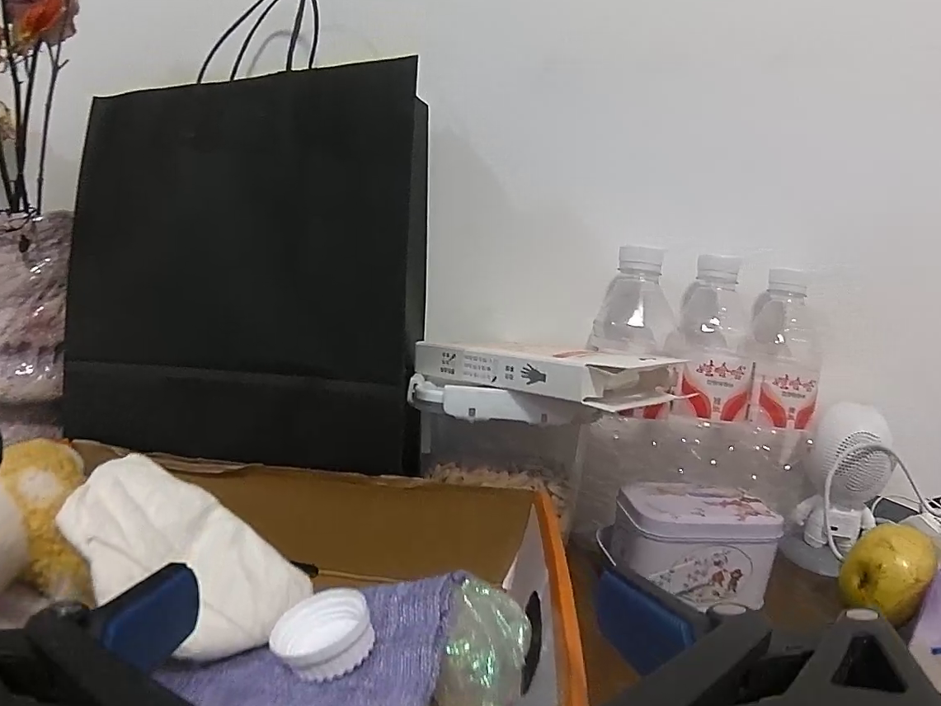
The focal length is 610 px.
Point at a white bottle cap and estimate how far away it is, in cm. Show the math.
Position in the image: (322, 633)
Edges: (281, 661), (370, 612)
Size in pixels = √((370 − 281)² + (661 − 612)²) = 102 px
True size ≈ 3.9 cm
Distance = focal length × true size / size in pixels = 610 × 3.9 / 102 = 23.3 cm
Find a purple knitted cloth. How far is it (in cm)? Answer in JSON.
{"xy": [385, 685], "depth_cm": 20.5}
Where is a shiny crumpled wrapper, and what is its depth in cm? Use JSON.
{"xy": [486, 643], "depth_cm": 22.9}
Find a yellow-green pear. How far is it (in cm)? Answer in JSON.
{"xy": [890, 571], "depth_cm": 27.6}
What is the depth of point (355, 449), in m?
0.374
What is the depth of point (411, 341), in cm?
36.7
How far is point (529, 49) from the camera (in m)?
0.411
